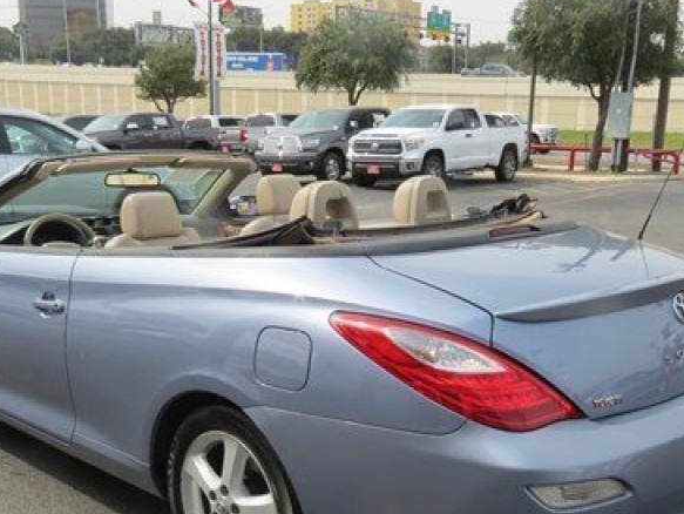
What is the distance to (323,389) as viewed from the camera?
2.52 meters

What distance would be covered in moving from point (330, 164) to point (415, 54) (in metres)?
22.3

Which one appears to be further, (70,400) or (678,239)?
(678,239)

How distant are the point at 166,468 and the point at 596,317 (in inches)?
63.7

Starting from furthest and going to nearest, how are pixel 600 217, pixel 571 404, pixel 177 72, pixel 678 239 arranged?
pixel 177 72
pixel 600 217
pixel 678 239
pixel 571 404

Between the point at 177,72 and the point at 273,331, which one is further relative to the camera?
the point at 177,72

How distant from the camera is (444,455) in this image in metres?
2.32

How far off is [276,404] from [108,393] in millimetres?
977

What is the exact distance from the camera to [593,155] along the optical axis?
88.4 feet

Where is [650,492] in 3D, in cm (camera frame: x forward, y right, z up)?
(244, 85, -65)

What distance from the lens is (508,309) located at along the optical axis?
251cm

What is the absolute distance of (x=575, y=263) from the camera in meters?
2.98

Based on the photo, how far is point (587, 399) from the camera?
2.45 m

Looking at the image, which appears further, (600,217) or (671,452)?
(600,217)

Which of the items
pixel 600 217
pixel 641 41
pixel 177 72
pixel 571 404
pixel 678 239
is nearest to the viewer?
pixel 571 404

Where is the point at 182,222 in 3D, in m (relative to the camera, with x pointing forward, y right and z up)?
(4.43, -0.78, 0.17)

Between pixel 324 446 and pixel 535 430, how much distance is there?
1.95 ft

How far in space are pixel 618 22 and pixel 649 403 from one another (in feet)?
79.9

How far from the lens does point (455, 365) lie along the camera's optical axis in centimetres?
239

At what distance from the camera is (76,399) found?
3514mm

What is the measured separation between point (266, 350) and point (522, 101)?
188ft

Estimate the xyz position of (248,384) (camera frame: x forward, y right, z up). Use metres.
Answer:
(2.71, -0.28, -0.39)

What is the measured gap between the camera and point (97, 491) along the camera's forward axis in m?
3.99
